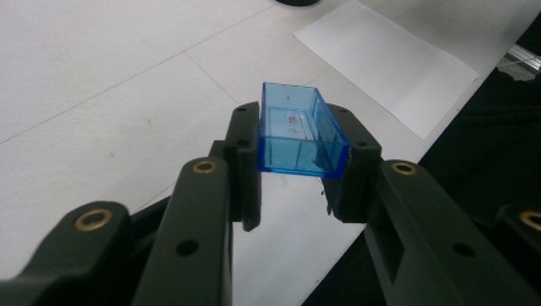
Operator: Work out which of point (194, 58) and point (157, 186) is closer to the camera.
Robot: point (157, 186)
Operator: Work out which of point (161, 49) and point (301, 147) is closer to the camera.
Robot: point (301, 147)
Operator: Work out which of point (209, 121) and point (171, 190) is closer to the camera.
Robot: point (171, 190)
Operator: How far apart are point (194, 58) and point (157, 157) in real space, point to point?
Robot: 0.10m
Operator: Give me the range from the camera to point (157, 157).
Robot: 0.19m
